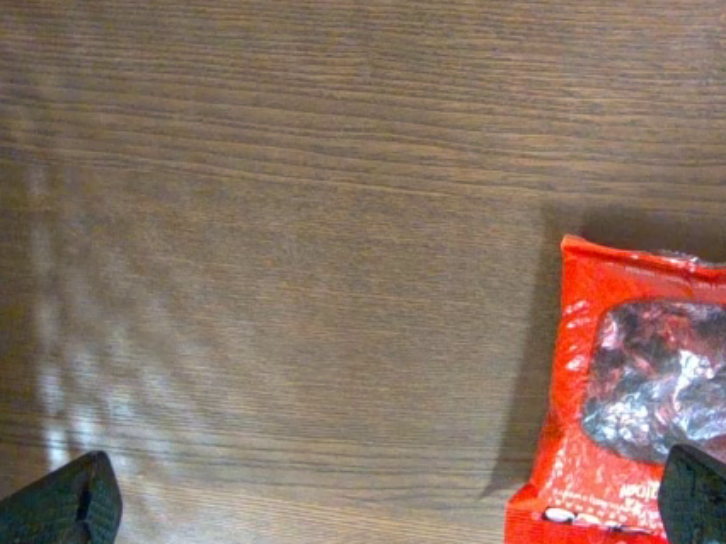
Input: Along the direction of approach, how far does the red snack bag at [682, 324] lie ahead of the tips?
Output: Approximately 139 mm
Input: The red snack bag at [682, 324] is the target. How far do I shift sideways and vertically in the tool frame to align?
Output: Right: 127 mm; down: 51 mm
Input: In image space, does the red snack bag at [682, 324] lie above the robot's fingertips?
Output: Yes
